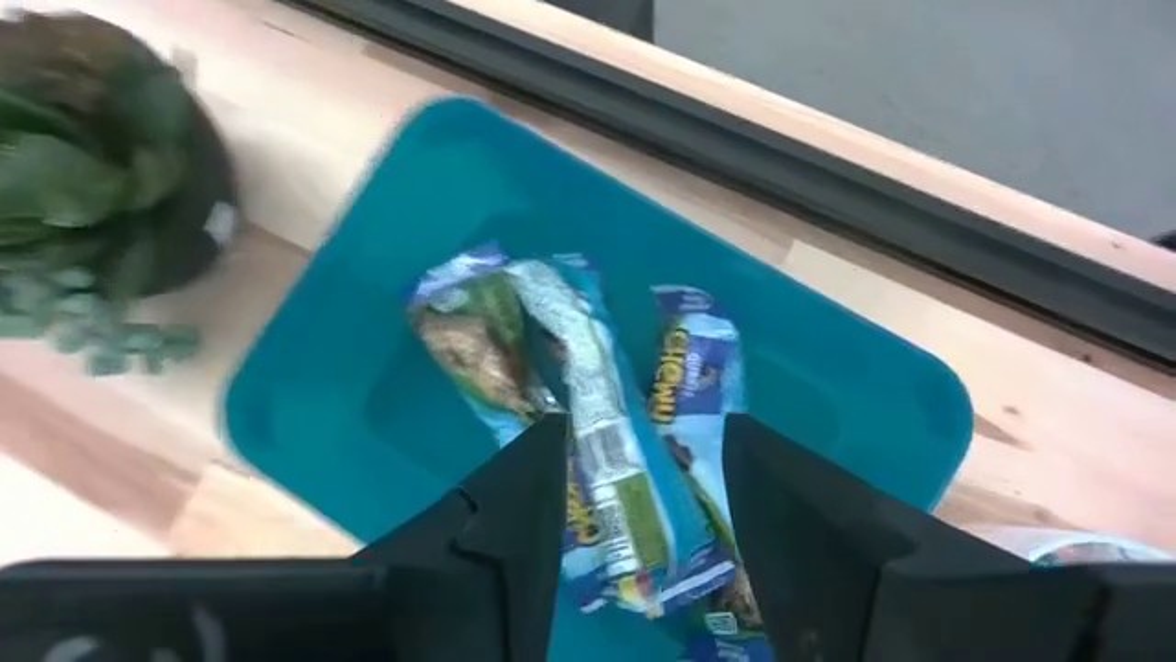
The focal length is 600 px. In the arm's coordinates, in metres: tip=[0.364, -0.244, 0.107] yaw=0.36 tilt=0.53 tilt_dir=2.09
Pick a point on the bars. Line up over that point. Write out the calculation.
Bars: at (588, 433)
Where the gripper would land: (647, 435)
Error right in the image ≈ -0.019 m
Error up in the image ≈ 0.001 m
Image right, in the arm's axes = (cos(yaw), sin(yaw)) = (cos(0.36), sin(0.36)) = (0.936, 0.352)
Image up, in the arm's axes = (-sin(yaw), cos(yaw)) = (-0.352, 0.936)
Move = error right · image right + error up · image up = -0.019 · (0.936, 0.352) + 0.001 · (-0.352, 0.936) = (-0.018, -0.006) m
Target = tip + move = (0.364, -0.244) + (-0.018, -0.006) = (0.346, -0.250) m
Distance to move = √((-0.018)² + (-0.006)²) = 0.019 m
Lined up already (within 0.02 m)? 0.019 < 0.02, so yes
